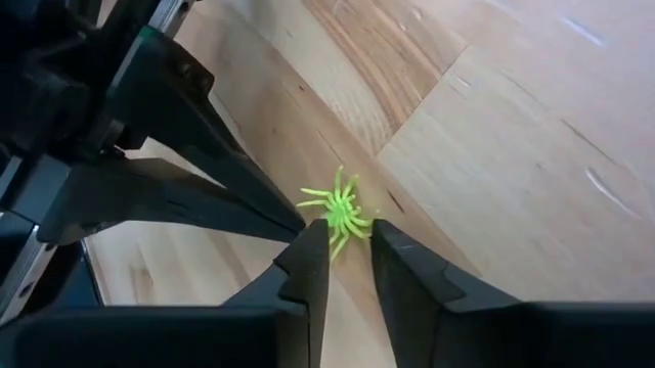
How far is the green spider at (343, 211) from the tool's pointing line, up or down, in the wrist camera image (inches)?
up by 0.2 in
what depth is the green spider at (343, 211) at
a: 18.7 in
b: 9.3 in
c: 37.3 in
d: 4.7 in
d
